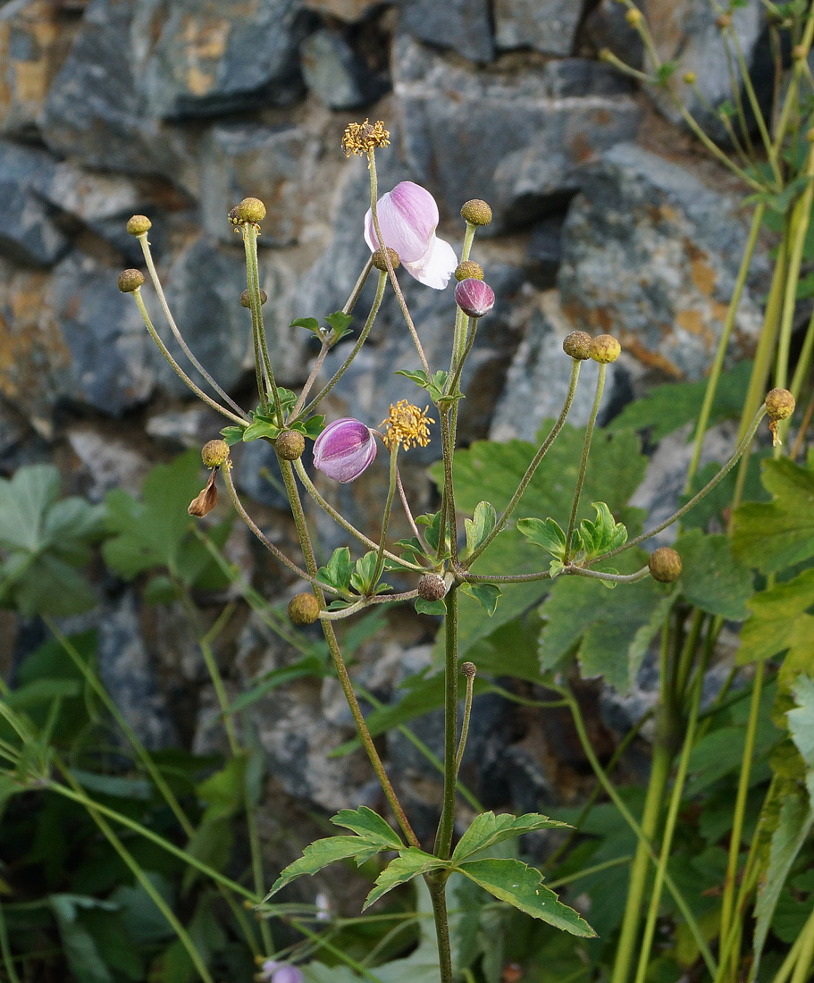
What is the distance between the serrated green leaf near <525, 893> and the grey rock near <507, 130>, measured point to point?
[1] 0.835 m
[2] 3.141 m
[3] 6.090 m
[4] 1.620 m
[1]

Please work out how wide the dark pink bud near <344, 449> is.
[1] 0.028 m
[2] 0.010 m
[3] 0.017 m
[1]

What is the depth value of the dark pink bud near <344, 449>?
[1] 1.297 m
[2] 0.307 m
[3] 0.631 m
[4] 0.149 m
[3]

